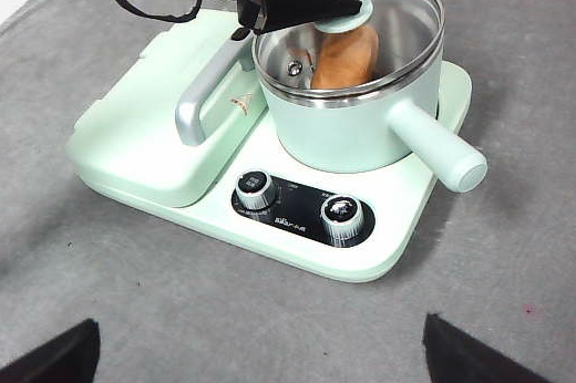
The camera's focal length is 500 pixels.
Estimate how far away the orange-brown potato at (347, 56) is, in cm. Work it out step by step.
True size ~ 4.9 cm
Edges: (318, 56), (377, 56)
Apparent size = 377 - 318 = 59 px
Distance = focal length * true size / apparent size = 500 * 4.9 / 59 = 41.5 cm
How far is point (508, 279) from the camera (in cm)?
41.1
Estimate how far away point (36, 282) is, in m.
0.527
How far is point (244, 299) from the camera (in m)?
0.457
